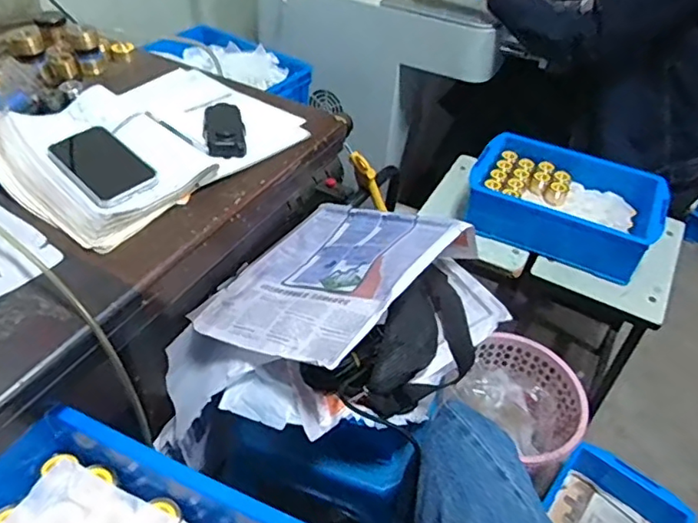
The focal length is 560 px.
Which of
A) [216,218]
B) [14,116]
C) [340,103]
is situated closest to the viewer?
[216,218]

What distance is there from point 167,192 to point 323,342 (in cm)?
24.8

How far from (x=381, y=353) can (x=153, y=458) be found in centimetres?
30.3

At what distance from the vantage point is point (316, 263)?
2.698 feet

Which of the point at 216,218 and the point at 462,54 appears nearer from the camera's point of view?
the point at 216,218

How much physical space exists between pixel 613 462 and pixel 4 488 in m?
1.054

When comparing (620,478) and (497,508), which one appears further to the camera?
(620,478)

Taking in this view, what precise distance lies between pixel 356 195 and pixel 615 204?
51.6 centimetres

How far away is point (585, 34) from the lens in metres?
1.058

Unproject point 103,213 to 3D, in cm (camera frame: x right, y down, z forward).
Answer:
(-26.4, -5.2, 60.6)

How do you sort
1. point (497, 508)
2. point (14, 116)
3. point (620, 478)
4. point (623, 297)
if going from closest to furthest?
point (497, 508) → point (14, 116) → point (623, 297) → point (620, 478)

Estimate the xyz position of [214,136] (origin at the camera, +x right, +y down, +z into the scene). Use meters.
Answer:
(-0.169, -0.157, 0.708)

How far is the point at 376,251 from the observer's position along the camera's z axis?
0.787m

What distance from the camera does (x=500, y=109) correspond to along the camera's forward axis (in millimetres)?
1345

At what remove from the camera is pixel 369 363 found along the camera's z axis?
0.703 m

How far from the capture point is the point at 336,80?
1.401 meters

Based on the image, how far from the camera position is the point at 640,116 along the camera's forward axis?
1.143 meters

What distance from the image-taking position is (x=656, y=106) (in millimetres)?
1131

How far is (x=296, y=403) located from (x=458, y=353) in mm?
234

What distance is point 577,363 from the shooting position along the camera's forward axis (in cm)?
149.3

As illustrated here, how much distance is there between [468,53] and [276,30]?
486mm

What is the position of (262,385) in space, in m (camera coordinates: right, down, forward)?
(-0.109, 0.157, 0.712)

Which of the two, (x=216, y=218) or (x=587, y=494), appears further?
(x=587, y=494)
